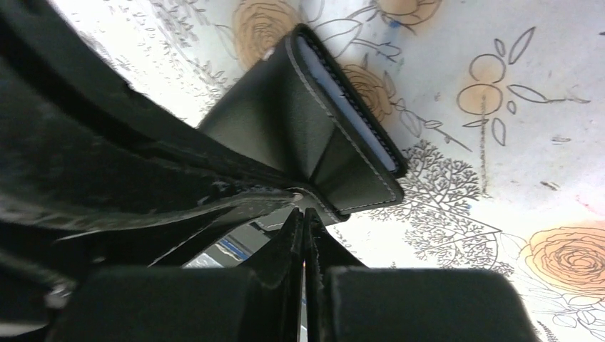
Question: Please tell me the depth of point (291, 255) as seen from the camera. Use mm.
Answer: 87mm

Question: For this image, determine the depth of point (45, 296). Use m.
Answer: 0.065m

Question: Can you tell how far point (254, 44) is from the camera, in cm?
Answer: 13.0cm

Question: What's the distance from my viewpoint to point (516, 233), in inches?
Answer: 4.8in

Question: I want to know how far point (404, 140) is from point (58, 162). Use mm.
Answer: 108mm

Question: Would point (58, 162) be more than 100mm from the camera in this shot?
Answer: no

